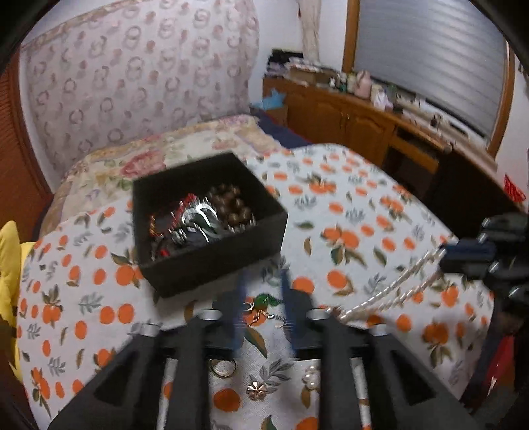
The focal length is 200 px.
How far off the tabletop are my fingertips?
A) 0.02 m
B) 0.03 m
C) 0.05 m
C
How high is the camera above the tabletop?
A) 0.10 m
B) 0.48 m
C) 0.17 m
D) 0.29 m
C
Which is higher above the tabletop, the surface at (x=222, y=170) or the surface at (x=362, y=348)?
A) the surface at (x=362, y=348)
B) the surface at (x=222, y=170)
A
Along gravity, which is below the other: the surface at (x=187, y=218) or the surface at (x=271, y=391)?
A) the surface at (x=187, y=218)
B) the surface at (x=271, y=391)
B
